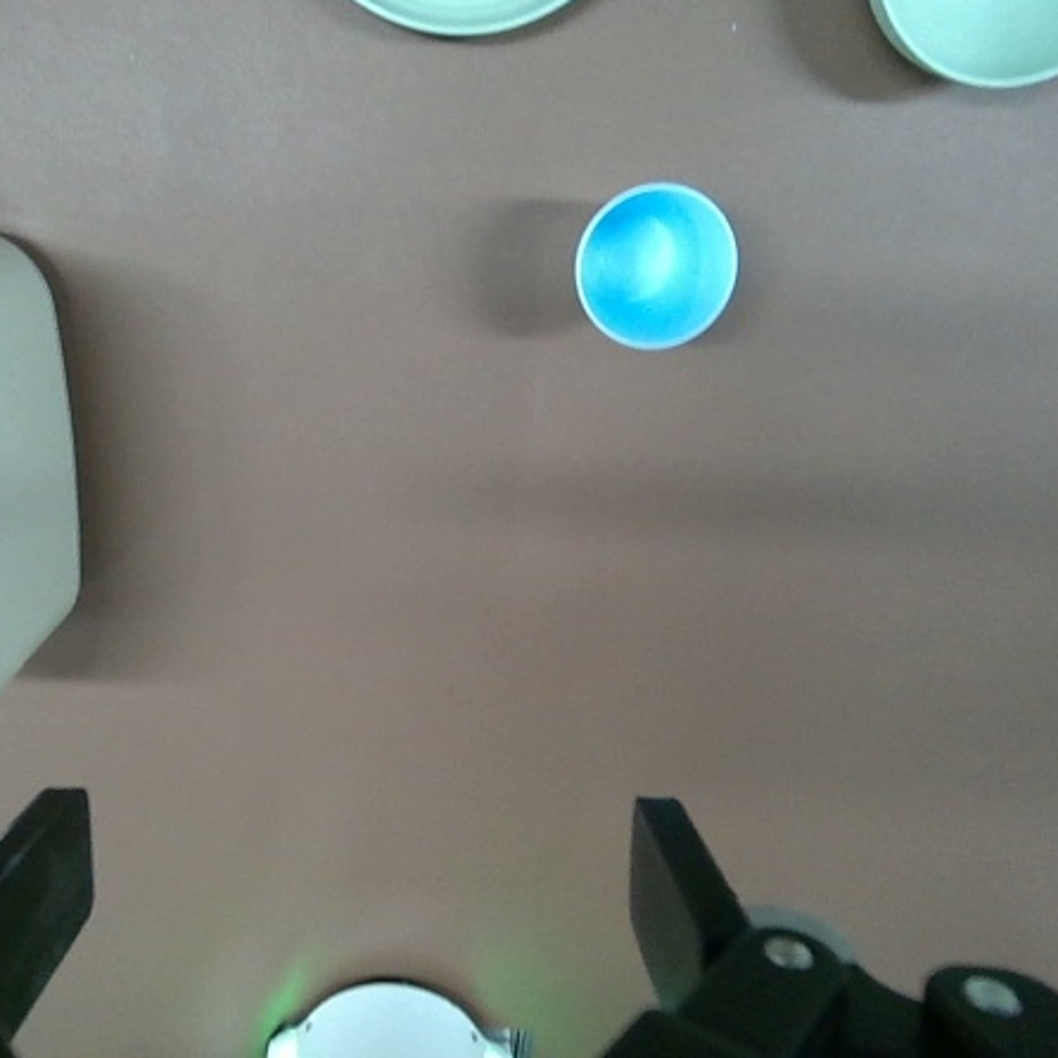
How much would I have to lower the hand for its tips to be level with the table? The tips are 40.4 centimetres up.
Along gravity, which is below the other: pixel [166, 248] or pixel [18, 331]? It's pixel [166, 248].
